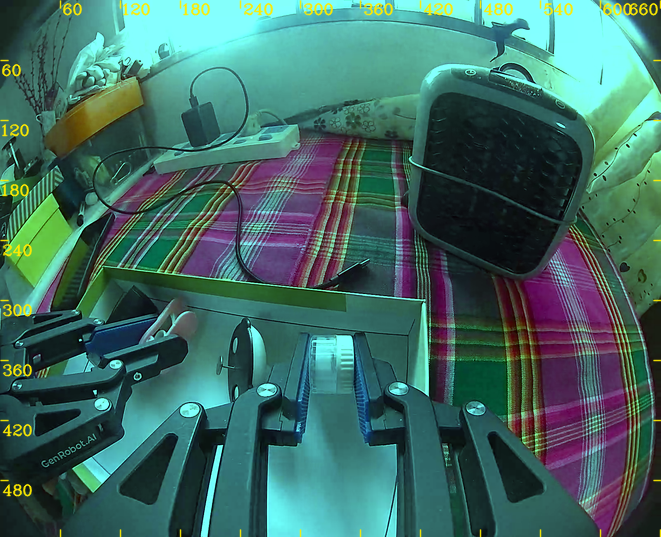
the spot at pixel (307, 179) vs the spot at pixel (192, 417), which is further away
spot at pixel (307, 179)
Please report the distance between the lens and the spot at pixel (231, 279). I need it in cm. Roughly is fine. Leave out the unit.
18
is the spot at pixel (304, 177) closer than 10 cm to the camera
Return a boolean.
false
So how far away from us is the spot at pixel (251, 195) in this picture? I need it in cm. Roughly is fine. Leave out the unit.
25
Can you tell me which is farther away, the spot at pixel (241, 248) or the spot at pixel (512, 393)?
spot at pixel (241, 248)
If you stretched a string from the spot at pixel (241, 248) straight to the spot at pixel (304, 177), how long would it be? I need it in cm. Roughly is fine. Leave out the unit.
12
